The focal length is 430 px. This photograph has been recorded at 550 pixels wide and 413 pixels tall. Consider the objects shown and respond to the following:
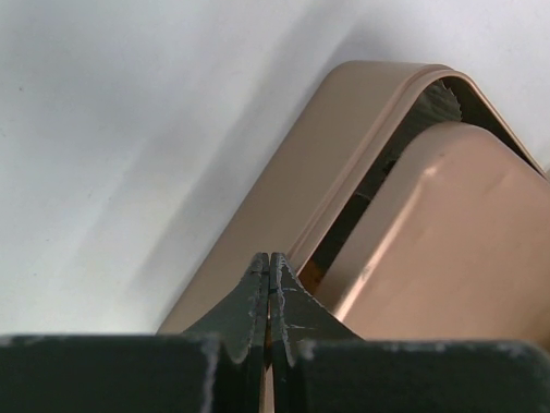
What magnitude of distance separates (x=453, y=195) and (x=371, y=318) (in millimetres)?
53

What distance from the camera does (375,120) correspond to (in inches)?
5.60

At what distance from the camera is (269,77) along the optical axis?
184 millimetres

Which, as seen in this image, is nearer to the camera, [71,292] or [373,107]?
[373,107]

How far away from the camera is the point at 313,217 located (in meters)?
0.142

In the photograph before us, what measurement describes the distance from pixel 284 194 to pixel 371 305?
0.172 ft

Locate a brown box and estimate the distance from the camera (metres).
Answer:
(357, 154), 0.141 metres

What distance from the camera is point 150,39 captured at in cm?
15.9

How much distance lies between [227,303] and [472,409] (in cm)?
7.1

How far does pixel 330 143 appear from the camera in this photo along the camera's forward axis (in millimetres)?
157

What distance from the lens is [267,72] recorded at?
0.182m

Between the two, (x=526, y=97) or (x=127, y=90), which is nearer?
(x=127, y=90)

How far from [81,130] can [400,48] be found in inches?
5.91

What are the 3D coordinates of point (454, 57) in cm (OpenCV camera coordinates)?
(9.5, -7.9, 22.4)

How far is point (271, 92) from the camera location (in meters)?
0.186

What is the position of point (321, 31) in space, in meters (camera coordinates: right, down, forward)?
(0.020, -0.077, 0.187)

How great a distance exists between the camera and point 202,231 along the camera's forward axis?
7.62 inches

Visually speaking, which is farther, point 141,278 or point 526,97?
point 526,97
